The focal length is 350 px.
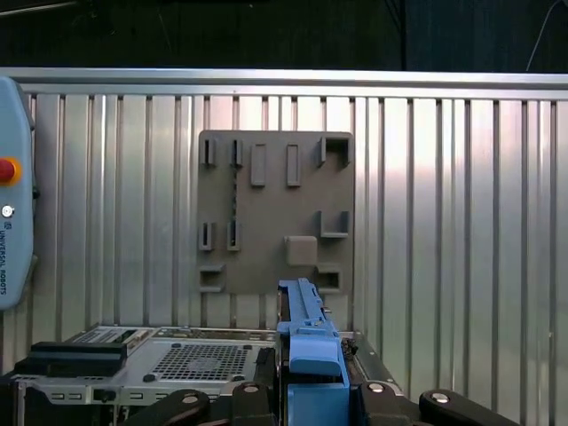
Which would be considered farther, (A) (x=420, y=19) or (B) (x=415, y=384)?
(A) (x=420, y=19)

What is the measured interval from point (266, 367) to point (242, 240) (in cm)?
33.9

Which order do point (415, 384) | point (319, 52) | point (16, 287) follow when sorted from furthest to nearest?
point (319, 52)
point (415, 384)
point (16, 287)

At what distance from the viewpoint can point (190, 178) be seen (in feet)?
1.558

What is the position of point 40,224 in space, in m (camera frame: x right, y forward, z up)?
(-0.332, 0.473, -0.011)

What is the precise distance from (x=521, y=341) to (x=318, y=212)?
0.332m

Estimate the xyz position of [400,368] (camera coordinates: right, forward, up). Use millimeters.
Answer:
(159, 476, -207)

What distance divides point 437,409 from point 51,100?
1.842ft

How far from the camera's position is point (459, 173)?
0.477 m

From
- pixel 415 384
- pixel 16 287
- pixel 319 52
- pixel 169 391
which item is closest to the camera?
pixel 169 391

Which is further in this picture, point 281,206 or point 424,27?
point 424,27

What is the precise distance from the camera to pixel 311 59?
4.229 ft

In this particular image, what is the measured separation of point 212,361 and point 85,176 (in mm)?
305

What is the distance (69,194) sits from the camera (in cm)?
47.3

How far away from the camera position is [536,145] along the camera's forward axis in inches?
18.79

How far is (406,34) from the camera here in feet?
3.867

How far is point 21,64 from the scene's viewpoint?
1296 millimetres

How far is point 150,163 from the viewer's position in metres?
0.476

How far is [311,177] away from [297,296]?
0.273m

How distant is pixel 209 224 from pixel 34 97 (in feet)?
1.006

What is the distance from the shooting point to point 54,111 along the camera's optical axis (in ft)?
1.552

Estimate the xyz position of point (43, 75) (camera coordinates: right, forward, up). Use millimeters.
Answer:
(-327, 472, 192)
